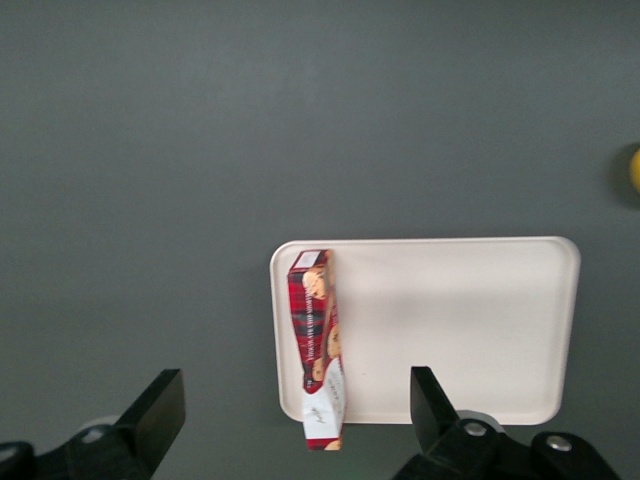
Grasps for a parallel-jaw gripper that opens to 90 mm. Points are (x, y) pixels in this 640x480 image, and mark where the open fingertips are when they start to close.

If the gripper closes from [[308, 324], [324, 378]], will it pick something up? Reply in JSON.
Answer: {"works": false, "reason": "too_narrow"}

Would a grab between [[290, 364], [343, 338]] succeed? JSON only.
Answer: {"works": true}

